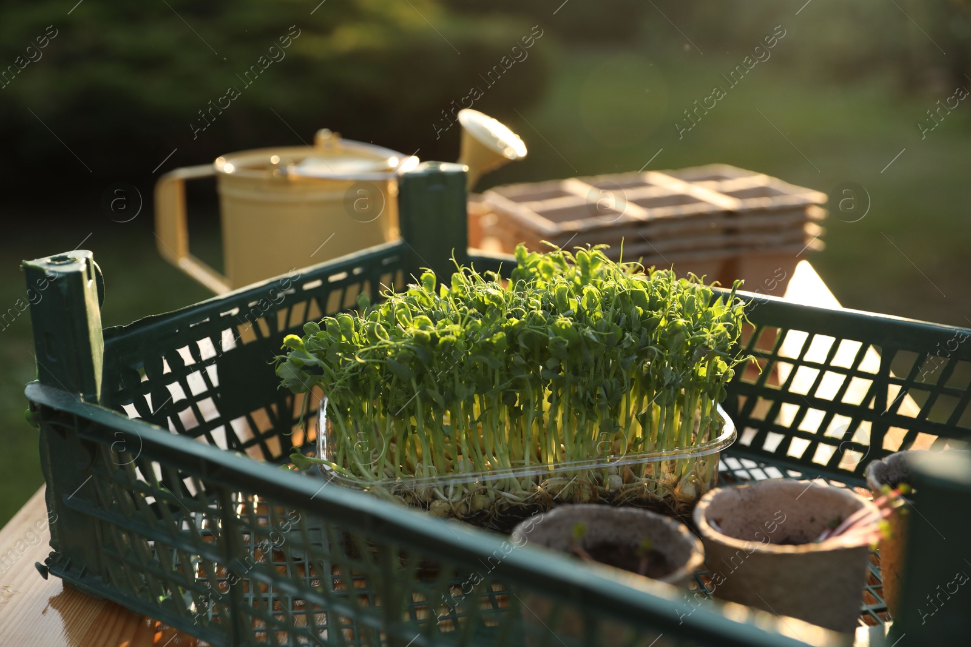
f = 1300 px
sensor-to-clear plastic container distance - 0.567 metres
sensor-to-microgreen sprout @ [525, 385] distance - 0.566 metres
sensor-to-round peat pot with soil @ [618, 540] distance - 0.497 metres
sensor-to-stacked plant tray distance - 0.886 metres
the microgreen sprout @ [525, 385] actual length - 0.199 metres
